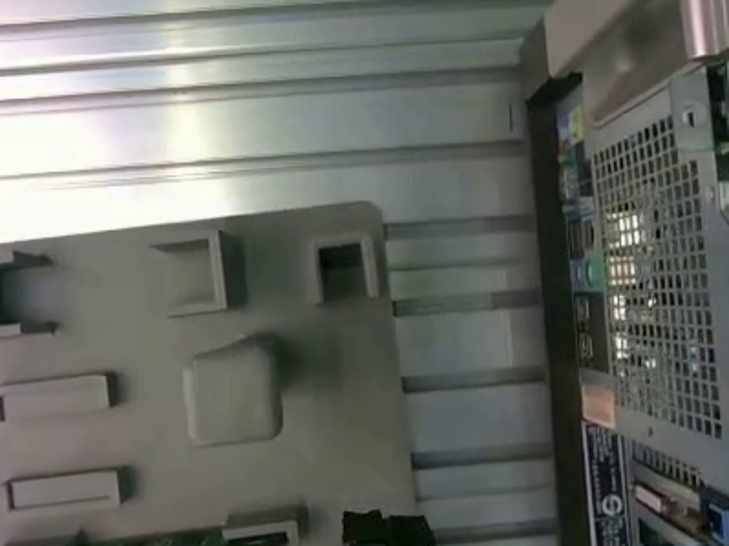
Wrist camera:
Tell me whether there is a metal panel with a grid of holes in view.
Yes, a metal panel with a grid of holes is on the right side.
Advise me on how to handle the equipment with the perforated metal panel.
Hold it by its solid outer frame and avoid pressing on the exposed connectors or the perforated panel.
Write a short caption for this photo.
A grey molded fixture rests on a grooved metal surface beside a computer-like chassis with a perforated metal panel.
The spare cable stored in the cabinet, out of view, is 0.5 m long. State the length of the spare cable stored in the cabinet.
The spare cable is 0.5 m long.
Given 860mm, is point [565, 176] nearer the camera than that? Write 1 for yes and 0 for no.
1
From the camera, how far is the grey tray near [304, 406]? (in mm)
364mm
How much more distant than point [698, 481] is point [569, 409]? (in mm)
104mm
